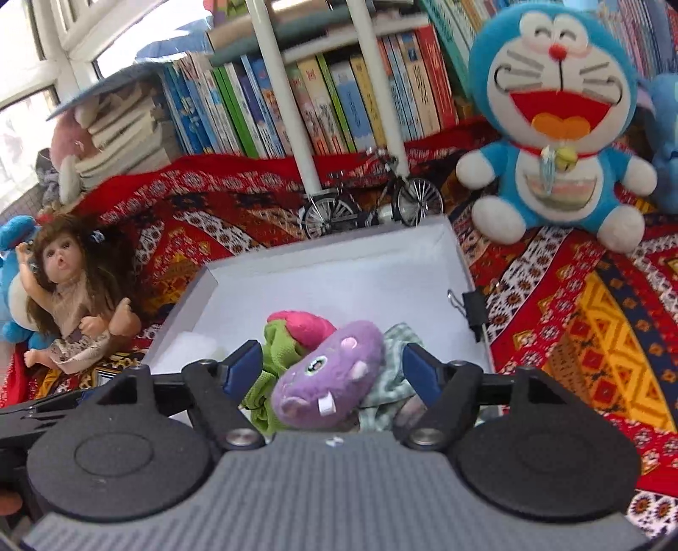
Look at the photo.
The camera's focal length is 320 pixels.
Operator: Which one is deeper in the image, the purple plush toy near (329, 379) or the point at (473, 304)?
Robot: The point at (473, 304).
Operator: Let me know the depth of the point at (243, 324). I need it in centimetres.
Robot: 30.9 centimetres.
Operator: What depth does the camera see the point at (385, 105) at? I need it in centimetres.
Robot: 31.3 centimetres.
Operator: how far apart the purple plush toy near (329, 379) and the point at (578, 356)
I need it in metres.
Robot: 0.180 metres.
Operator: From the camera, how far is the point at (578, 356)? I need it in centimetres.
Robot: 17.2 centimetres.
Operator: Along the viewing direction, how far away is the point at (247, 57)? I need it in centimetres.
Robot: 31.1 centimetres.
